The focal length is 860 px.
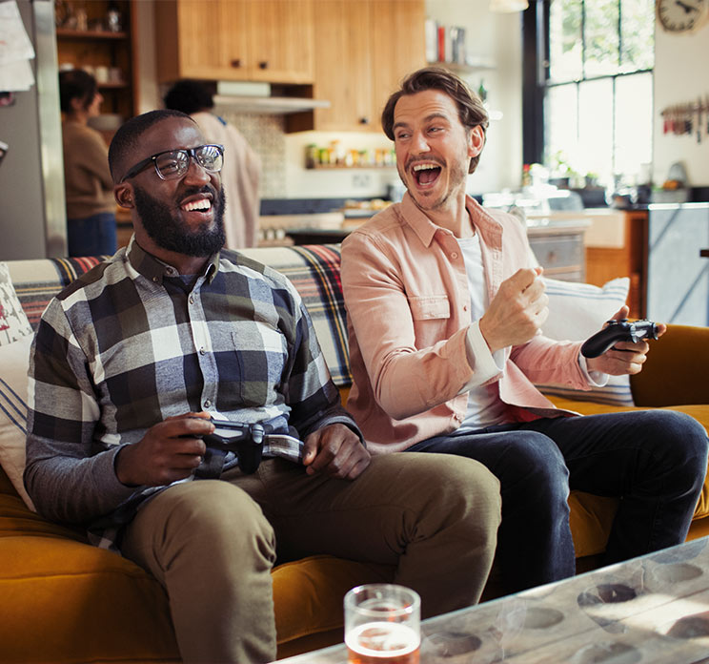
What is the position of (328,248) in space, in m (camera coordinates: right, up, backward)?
(-0.07, 0.21, -2.21)

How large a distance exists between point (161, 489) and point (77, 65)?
5.07 metres

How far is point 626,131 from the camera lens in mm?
6809

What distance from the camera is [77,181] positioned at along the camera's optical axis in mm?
4062

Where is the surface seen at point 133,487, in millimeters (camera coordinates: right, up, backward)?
(-327, -231, -1277)

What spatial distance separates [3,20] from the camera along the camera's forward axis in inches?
111

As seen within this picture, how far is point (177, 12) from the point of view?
562cm

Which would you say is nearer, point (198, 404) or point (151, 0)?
point (198, 404)

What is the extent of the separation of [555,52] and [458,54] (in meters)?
0.86

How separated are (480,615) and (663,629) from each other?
225 millimetres

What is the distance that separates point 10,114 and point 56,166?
0.23 meters

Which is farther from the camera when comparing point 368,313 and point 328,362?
point 328,362

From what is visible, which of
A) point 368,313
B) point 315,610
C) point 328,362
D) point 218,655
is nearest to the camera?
point 218,655

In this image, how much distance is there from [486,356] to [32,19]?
2240 millimetres

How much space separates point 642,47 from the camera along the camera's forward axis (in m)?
6.61

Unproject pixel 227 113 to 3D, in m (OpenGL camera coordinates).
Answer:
(-0.94, 1.62, -6.36)

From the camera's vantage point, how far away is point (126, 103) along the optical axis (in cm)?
596

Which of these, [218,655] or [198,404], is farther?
[198,404]

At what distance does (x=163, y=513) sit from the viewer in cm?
123

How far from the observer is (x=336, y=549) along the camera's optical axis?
56.2 inches

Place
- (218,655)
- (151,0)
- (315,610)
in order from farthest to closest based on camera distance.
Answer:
1. (151,0)
2. (315,610)
3. (218,655)

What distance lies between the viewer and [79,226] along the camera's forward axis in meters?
4.09

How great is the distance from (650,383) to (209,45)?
14.6 feet
